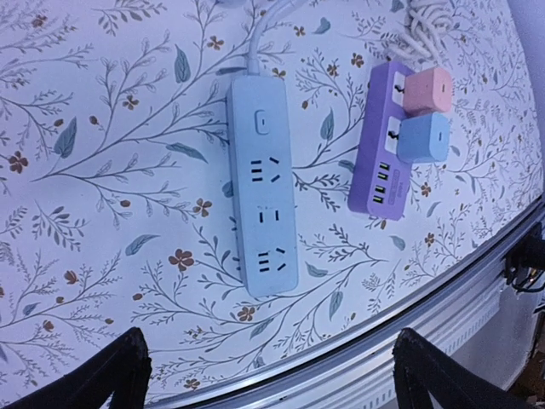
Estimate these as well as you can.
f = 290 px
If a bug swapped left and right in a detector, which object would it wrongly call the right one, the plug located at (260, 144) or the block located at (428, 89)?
The plug.

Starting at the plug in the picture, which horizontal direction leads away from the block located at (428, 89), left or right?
Left.

